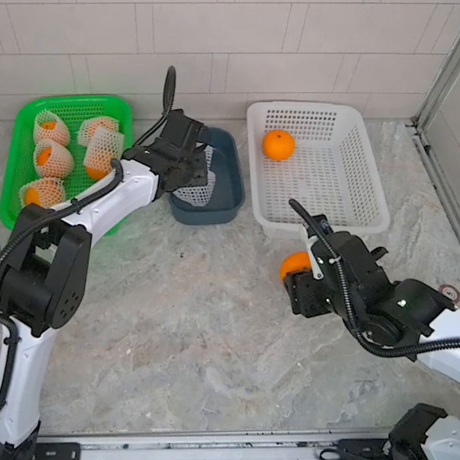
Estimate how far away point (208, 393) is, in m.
0.819
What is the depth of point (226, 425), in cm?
78.9
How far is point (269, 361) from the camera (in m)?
0.854
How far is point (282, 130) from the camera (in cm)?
116.4
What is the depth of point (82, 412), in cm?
79.9
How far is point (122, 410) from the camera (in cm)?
80.0
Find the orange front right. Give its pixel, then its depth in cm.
(278, 145), 112.2 cm
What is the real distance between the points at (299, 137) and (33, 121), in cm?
62.9
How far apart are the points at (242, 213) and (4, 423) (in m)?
0.610
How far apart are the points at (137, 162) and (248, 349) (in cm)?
41.5
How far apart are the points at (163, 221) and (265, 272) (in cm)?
23.8
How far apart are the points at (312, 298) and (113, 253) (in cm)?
42.3
